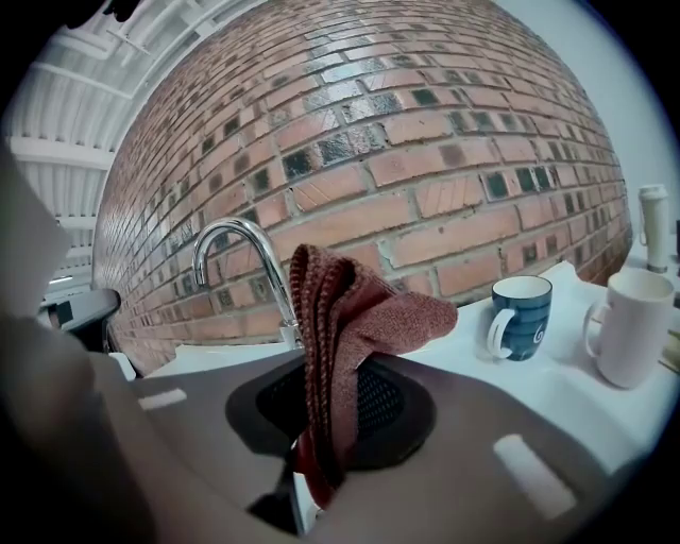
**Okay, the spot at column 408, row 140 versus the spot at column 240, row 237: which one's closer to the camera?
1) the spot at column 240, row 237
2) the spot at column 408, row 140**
2

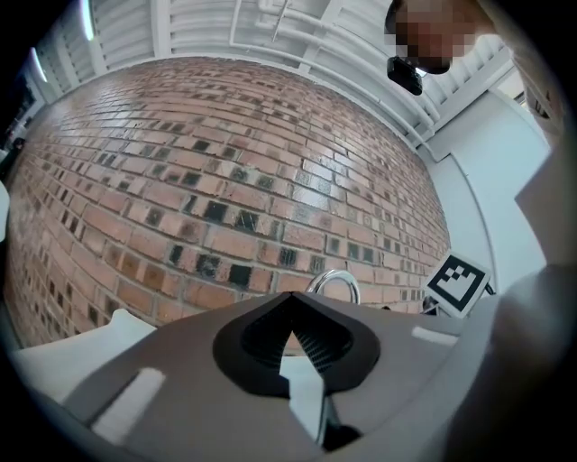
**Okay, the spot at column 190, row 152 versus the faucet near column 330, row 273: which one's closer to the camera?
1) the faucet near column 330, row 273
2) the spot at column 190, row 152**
1

